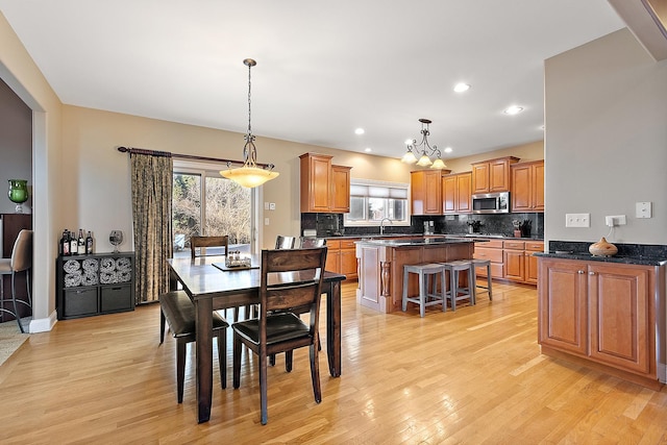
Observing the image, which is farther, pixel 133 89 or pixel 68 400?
pixel 133 89

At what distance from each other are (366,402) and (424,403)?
37 centimetres

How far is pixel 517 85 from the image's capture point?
3564 mm

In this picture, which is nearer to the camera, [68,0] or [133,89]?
[68,0]

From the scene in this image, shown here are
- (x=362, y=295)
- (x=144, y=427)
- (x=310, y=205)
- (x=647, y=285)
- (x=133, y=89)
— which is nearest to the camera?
(x=144, y=427)

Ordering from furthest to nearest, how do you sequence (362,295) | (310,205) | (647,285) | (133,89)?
(310,205), (362,295), (133,89), (647,285)

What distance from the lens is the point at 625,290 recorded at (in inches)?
90.0

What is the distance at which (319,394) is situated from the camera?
6.77ft

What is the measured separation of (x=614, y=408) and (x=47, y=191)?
17.1ft

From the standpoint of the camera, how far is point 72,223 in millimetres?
4160

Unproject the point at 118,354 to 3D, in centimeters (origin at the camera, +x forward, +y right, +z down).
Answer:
(281, -188, 115)

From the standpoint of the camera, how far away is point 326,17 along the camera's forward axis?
237 centimetres

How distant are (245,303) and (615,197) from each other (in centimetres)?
289

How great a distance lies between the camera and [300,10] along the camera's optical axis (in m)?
2.30

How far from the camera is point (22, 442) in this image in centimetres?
170

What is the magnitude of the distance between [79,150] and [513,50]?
5.09 m

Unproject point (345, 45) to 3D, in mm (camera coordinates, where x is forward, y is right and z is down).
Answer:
(2746, 102, -1507)

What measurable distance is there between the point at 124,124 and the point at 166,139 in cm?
53

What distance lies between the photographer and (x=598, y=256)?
2420 millimetres

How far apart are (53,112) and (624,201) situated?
18.6 ft

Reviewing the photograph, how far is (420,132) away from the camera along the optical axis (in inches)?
216

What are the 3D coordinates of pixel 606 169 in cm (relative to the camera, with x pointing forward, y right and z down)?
(258, 218, -42)
